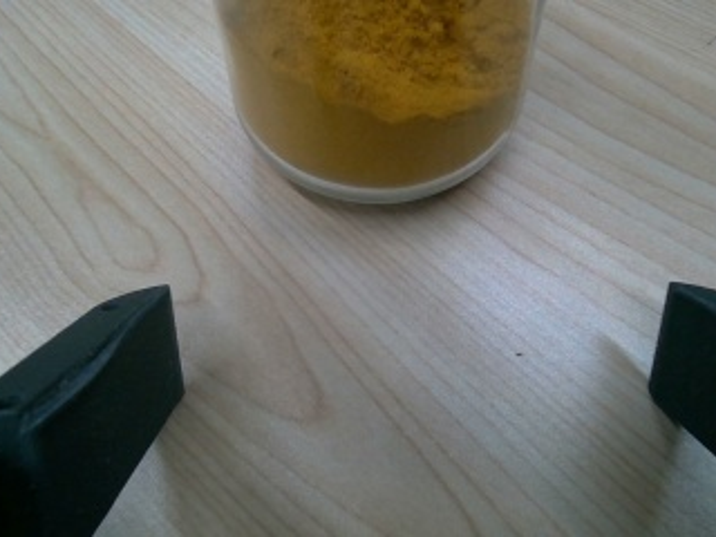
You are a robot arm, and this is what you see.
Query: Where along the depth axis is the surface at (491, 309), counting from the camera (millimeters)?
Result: 113
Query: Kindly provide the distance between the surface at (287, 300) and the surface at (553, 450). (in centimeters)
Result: 6.7
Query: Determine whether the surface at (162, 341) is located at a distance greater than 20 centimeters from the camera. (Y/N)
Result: N
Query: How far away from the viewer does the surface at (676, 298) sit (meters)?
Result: 0.079
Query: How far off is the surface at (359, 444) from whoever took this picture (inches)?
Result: 4.0
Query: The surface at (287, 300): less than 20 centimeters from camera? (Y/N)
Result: Y
